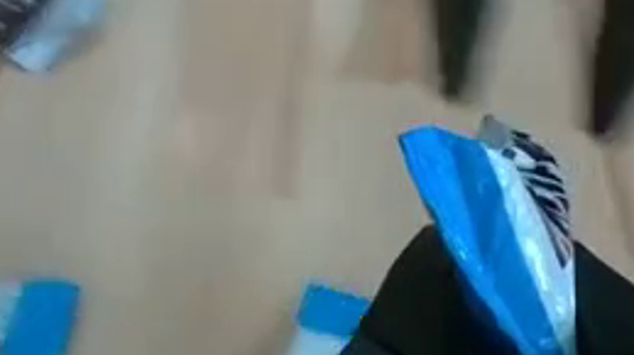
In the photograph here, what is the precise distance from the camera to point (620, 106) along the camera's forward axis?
135mm

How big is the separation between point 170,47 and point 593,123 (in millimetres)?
153

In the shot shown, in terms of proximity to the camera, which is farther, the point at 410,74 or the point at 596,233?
the point at 410,74

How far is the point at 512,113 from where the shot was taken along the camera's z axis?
0.255m

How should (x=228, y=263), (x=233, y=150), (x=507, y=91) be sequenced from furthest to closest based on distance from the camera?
(x=507, y=91) → (x=233, y=150) → (x=228, y=263)

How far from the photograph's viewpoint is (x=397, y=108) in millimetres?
252

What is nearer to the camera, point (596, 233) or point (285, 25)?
point (596, 233)

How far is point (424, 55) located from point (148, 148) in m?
0.095

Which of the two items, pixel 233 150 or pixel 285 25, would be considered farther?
pixel 285 25

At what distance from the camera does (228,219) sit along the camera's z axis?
224 millimetres

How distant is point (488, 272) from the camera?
0.085 meters

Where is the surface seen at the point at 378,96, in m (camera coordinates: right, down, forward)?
(0.020, -0.026, 0.254)

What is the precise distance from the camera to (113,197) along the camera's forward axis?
0.225 metres

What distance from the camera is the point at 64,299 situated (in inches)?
8.00

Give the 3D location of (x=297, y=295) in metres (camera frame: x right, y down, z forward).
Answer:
(-0.004, 0.030, 0.213)

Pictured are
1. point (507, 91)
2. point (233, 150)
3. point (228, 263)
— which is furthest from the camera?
point (507, 91)

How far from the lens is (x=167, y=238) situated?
0.720ft

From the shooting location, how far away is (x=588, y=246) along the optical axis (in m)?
0.229

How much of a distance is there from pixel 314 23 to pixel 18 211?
0.108 m

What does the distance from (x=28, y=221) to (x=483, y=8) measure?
0.458ft

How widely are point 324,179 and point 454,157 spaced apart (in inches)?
5.60

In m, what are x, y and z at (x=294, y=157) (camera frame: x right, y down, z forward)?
(-0.006, -0.006, 0.238)
